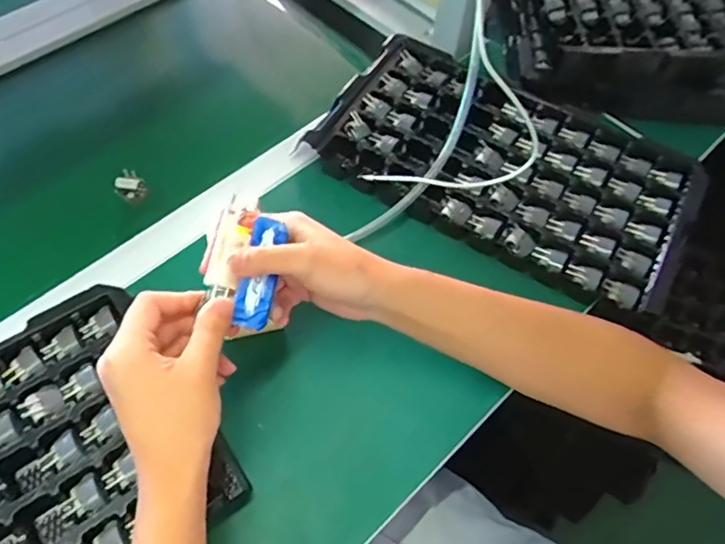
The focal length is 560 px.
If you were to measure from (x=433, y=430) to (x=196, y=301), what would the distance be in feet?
0.72

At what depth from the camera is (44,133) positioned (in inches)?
38.48

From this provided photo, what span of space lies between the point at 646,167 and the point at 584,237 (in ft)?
0.38

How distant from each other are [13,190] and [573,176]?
95.4 centimetres

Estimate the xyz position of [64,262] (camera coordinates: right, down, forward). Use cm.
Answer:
(-57.2, -1.9, 107.6)

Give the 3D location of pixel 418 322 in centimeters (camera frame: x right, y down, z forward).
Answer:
(4.2, 3.8, 42.6)

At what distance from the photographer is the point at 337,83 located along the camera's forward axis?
2.537ft

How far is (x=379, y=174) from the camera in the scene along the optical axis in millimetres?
552

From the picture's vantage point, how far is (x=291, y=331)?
0.46 m

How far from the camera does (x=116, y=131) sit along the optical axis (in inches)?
39.37

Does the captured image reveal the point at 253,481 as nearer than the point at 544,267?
Yes

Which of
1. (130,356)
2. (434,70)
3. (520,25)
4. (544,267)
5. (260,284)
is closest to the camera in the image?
(130,356)

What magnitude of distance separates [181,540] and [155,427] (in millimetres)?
68

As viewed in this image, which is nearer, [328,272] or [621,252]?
[328,272]

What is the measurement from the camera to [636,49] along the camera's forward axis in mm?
612

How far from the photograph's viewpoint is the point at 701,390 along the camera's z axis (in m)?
0.41

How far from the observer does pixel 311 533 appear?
425mm

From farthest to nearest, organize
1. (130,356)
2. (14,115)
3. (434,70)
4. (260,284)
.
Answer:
(14,115) > (434,70) > (260,284) > (130,356)

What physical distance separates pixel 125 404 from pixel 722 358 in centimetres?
60.8

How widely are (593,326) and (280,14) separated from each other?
58.8 centimetres

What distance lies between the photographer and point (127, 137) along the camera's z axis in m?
1.01

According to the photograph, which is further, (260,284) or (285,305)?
(285,305)

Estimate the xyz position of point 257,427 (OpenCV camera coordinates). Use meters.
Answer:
(-0.083, 0.122, 0.447)
